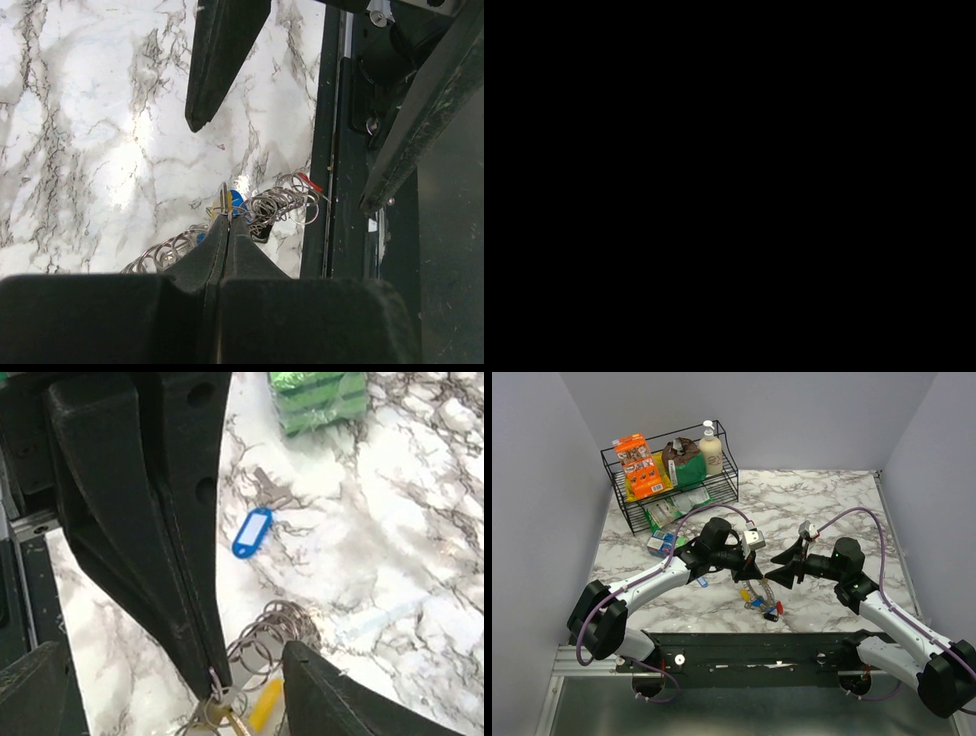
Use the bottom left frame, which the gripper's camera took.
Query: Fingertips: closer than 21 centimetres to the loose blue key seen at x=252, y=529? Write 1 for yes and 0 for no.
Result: 0
